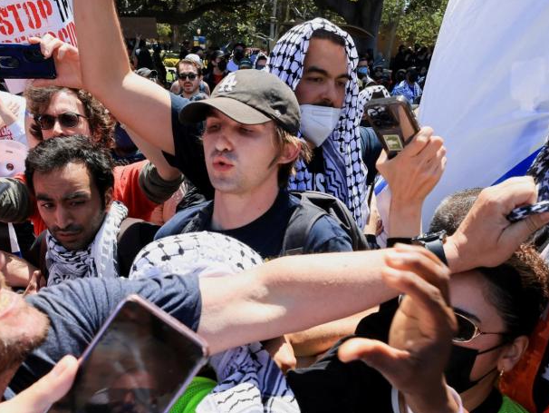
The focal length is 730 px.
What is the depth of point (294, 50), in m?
1.313
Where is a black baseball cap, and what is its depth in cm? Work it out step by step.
Position in the image: (248, 101)
Edges: (183, 107), (298, 102)
Apparent span = sqrt((298 - 183)^2 + (107 - 102)^2) = 115 px
Physical span ≈ 16.8 cm
Depth = focal length * physical span / apparent span = 730 * 16.8 / 115 = 106.6 cm
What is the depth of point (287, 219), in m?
1.080
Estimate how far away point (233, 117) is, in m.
1.008
